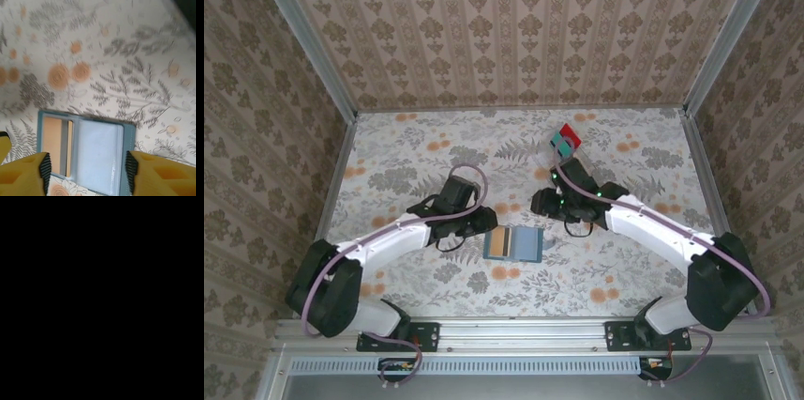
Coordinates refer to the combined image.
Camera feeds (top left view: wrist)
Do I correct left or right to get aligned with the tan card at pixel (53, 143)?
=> left
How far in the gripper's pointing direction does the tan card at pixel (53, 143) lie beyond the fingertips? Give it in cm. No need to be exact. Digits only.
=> 13
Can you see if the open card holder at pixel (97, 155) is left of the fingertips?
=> no
